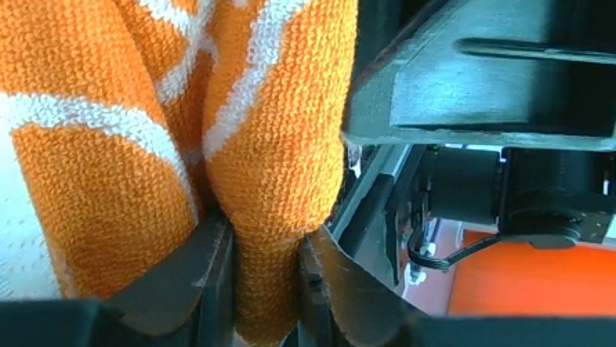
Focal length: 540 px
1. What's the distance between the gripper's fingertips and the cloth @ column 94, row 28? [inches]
2.7
